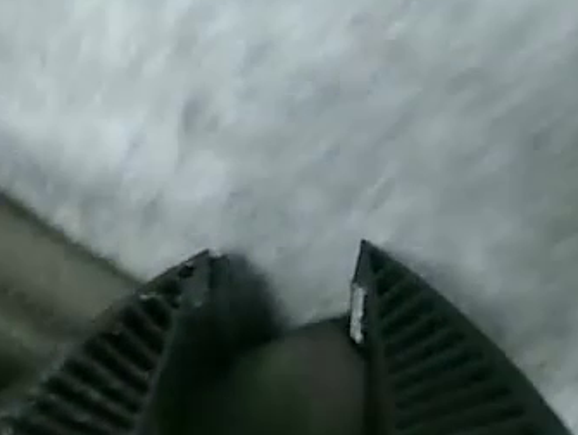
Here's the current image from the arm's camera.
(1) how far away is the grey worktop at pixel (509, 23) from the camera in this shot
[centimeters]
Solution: The grey worktop at pixel (509, 23) sits about 10.8 cm away.
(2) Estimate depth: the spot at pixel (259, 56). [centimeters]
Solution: It's roughly 11.2 cm from the lens.
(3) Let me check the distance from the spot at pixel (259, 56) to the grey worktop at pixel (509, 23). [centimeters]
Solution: About 3.5 cm.
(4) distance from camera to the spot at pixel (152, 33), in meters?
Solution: About 0.111 m.
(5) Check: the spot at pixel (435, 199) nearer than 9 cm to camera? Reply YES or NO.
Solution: NO
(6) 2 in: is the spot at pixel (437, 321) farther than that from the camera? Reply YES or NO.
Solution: YES
